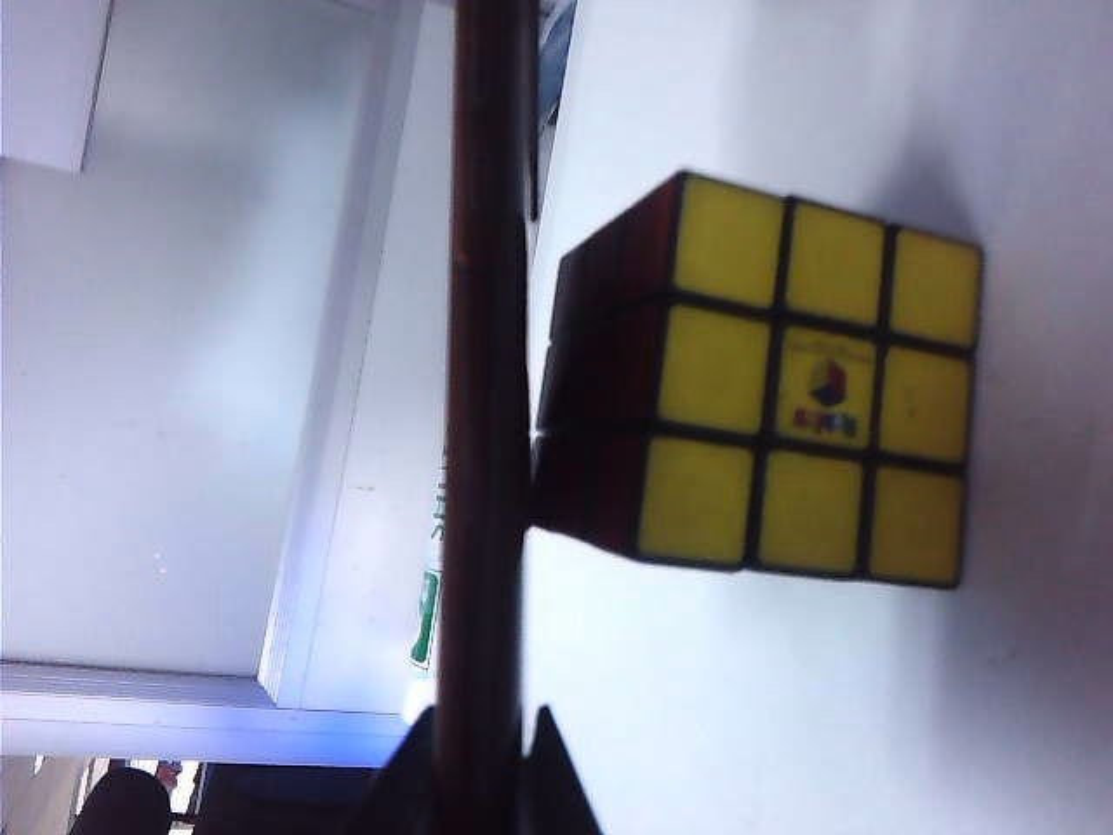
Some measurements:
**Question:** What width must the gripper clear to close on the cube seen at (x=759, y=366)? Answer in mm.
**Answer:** 76 millimetres.

